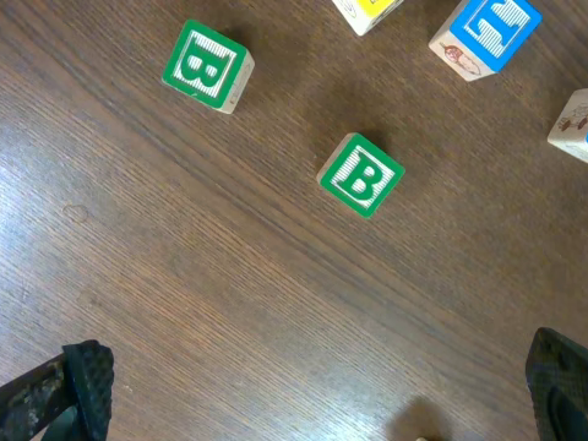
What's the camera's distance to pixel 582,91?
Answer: 19.7 centimetres.
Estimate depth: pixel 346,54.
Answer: 20.5 centimetres.
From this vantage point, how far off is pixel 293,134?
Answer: 21.4 centimetres.
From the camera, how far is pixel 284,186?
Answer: 21.9 centimetres.
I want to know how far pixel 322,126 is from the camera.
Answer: 21.3 centimetres.
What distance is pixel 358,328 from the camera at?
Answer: 23.4 centimetres.
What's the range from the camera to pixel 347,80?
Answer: 20.8 centimetres.
